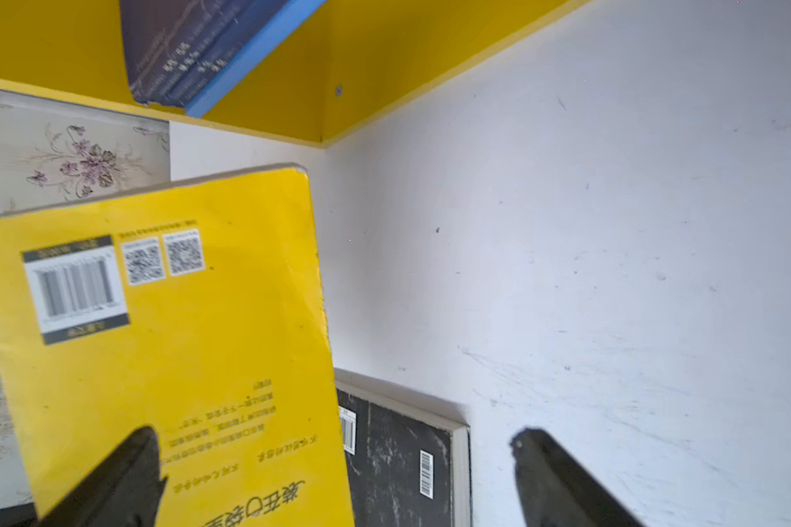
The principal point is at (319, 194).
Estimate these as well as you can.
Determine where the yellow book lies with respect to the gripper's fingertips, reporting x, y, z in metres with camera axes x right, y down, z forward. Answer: -0.080, -0.007, 0.104
